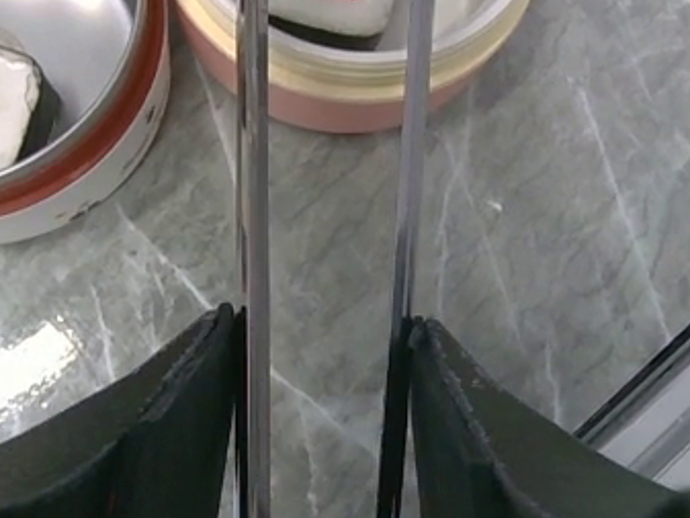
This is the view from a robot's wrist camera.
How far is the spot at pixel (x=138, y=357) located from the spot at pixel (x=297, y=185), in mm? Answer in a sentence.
A straight line from the spot at pixel (x=138, y=357) to the spot at pixel (x=297, y=185) would be 74 millimeters long.
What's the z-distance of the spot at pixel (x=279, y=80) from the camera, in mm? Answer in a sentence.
Measured from the camera, the spot at pixel (x=279, y=80) is 222 millimeters away.
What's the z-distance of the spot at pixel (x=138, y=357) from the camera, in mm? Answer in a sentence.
The camera depth at the spot at pixel (x=138, y=357) is 247 millimeters.
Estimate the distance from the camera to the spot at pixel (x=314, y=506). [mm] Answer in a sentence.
The distance between the lens and the spot at pixel (x=314, y=506) is 247 millimeters.
